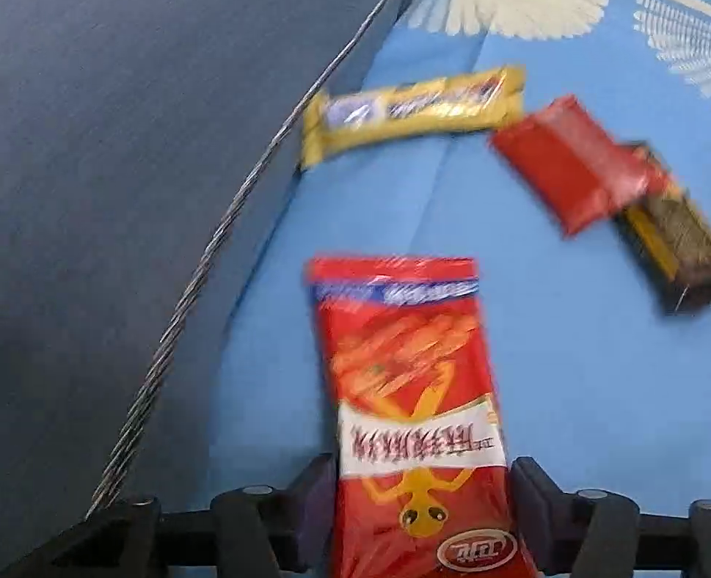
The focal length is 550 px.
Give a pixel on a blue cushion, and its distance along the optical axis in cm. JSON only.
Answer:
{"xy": [78, 141], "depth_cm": 10.0}

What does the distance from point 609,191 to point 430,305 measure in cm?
11.3

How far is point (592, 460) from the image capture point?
17.4 cm

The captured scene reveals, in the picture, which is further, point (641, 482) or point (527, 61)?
point (527, 61)

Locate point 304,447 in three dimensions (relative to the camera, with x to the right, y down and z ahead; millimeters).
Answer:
(-18, 52, 176)

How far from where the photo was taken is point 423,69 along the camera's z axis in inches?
13.15

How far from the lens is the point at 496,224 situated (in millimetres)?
244

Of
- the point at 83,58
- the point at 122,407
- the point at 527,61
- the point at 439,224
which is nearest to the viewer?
the point at 83,58

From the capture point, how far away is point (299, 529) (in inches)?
3.86

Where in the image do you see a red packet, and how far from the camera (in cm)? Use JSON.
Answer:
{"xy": [573, 164], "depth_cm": 24.4}

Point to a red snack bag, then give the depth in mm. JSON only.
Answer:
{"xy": [419, 427], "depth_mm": 159}

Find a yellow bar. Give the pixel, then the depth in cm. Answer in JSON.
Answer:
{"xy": [411, 113], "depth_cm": 26.3}

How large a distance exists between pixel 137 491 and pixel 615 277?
21.1 cm

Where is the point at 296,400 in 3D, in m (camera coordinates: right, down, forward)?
(-0.021, 0.038, 0.187)

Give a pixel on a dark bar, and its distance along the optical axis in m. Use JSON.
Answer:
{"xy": [683, 240], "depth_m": 0.220}

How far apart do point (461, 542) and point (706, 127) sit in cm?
34.4

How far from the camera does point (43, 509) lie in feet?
0.329

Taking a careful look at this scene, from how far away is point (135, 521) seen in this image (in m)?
0.083

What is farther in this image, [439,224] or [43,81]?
[439,224]

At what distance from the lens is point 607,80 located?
0.343 metres

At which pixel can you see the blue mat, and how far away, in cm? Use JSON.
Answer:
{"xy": [599, 390], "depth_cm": 19.2}

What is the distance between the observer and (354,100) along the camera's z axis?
0.867 feet

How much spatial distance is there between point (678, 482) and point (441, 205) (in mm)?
159
